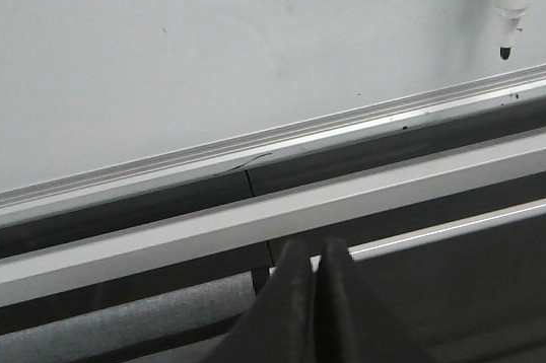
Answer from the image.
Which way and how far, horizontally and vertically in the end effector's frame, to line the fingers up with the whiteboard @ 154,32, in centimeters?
Left by 6.4 cm / up by 3.8 cm.
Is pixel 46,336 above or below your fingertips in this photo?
Below.
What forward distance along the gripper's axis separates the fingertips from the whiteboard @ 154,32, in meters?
0.112 m.
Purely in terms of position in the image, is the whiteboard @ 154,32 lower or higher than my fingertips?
Higher.
